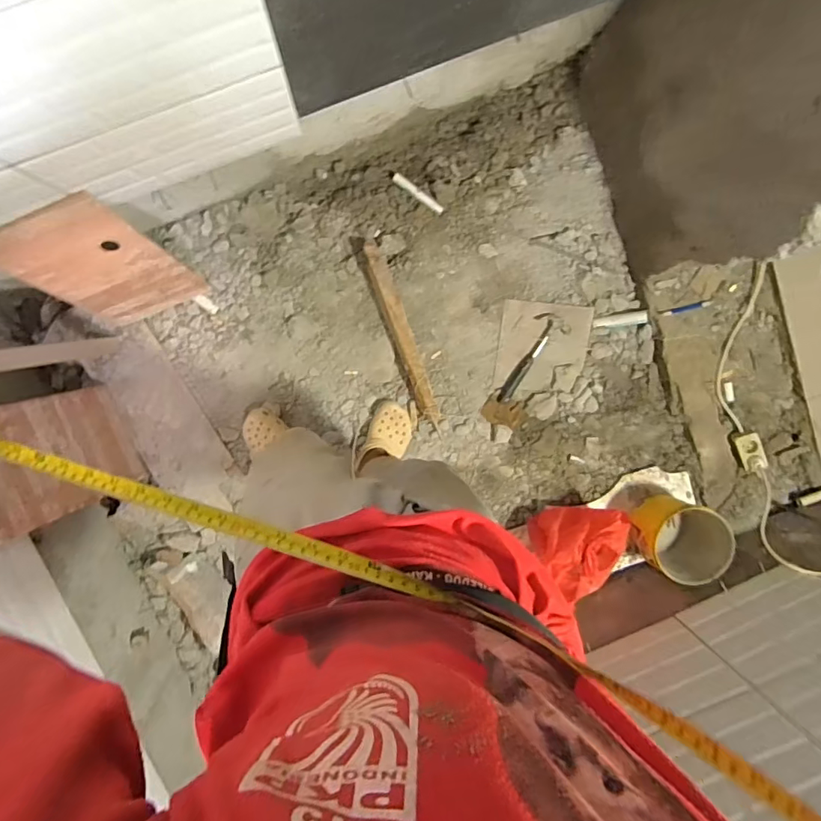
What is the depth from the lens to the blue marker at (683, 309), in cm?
133.4
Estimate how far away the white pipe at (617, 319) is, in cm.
135.9
